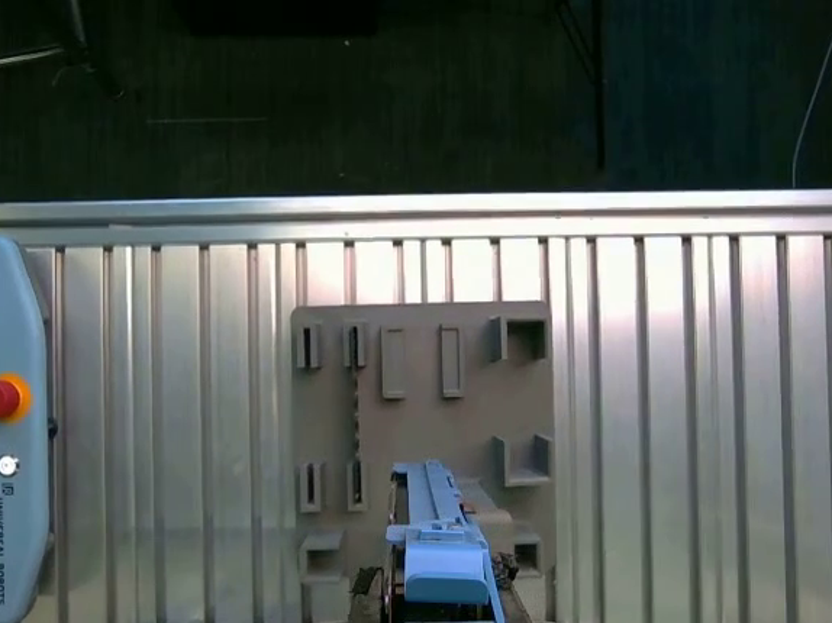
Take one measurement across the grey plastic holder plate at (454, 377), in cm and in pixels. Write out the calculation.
True size ≈ 19.9 cm
Edge pixels: (294, 445), (551, 438)
Size in pixels = √((551 − 294)² + (445 − 438)²) = 257 px
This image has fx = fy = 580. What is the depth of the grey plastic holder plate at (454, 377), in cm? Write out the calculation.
Distance = focal length × true size ÷ size in pixels = 580 × 19.9 ÷ 257 = 44.9 cm
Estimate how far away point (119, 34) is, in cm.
127.5
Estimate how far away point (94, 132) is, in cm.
127.2
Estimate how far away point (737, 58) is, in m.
1.31
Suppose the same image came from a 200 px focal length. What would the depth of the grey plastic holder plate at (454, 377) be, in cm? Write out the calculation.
Distance = focal length × true size ÷ size in pixels = 200 × 19.9 ÷ 257 = 15.5 cm
